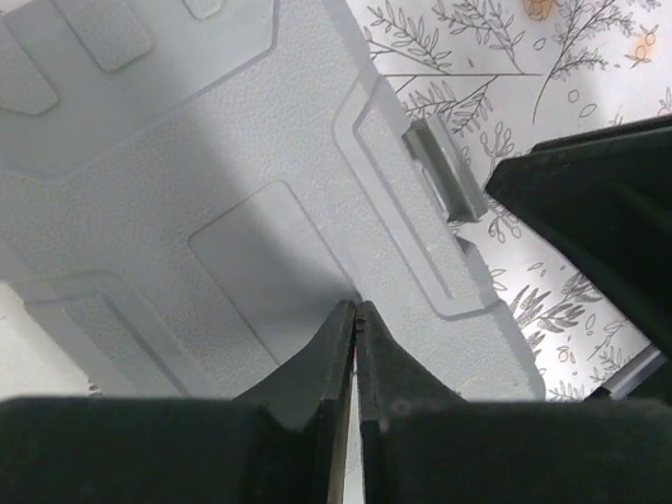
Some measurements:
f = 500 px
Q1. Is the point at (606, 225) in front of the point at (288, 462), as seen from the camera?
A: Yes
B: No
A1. B

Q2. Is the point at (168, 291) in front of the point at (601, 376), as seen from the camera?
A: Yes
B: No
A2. A

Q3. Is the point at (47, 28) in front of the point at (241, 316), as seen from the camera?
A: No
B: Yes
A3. B

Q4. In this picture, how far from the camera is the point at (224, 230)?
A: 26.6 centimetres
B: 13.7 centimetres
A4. B

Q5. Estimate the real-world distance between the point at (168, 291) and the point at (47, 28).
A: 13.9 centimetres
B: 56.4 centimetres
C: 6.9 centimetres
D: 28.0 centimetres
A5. C

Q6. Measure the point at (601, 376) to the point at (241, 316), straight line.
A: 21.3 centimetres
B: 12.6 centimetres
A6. A

